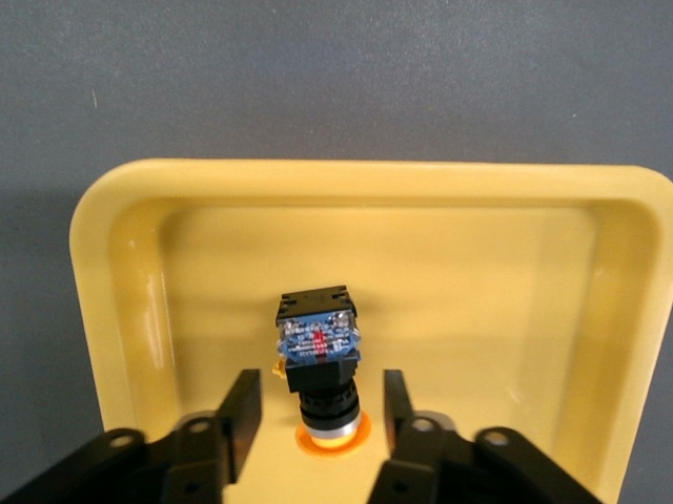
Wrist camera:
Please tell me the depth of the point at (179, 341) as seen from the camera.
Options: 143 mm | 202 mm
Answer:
202 mm
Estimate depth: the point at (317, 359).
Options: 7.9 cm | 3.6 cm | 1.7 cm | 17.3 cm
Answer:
17.3 cm
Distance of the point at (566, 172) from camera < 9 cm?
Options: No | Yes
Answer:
No
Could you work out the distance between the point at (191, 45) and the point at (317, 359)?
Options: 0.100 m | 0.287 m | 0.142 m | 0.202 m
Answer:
0.142 m
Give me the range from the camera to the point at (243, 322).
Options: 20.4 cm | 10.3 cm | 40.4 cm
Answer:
20.4 cm
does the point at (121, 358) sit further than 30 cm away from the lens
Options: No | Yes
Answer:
No
